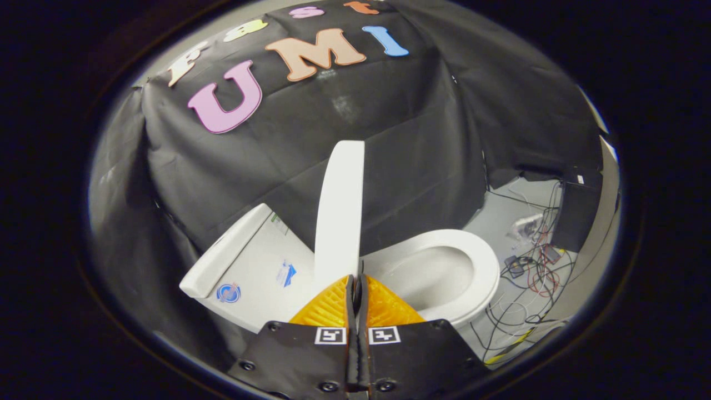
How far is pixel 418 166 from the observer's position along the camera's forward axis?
2.763ft

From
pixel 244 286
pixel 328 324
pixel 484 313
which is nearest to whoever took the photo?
pixel 328 324

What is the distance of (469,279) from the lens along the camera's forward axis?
1.169 ft

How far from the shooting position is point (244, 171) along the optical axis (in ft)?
1.94

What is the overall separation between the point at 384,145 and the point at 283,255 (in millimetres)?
637

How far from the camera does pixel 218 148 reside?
52.0cm

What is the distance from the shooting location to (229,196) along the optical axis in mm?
588

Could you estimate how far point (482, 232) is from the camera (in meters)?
0.87

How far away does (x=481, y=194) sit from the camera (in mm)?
1027

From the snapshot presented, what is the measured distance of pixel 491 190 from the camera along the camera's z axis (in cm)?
114.1

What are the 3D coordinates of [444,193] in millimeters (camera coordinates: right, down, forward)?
(463, -89, 918)

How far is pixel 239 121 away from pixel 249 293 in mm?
668

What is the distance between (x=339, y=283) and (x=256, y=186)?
657mm

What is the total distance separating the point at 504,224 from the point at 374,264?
33.82 inches

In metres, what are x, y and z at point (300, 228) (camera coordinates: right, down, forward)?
(-0.250, 0.103, 0.736)

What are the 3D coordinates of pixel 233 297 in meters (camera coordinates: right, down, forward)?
(-0.231, 0.189, 0.232)

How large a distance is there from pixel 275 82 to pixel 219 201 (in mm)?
585

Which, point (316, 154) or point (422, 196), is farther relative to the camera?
point (422, 196)

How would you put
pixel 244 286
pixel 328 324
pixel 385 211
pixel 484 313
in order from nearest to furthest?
pixel 328 324 → pixel 244 286 → pixel 484 313 → pixel 385 211

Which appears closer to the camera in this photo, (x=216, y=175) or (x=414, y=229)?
(x=216, y=175)

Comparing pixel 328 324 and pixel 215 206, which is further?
pixel 215 206

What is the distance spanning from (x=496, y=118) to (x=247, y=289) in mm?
1566

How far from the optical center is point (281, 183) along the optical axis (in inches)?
25.96
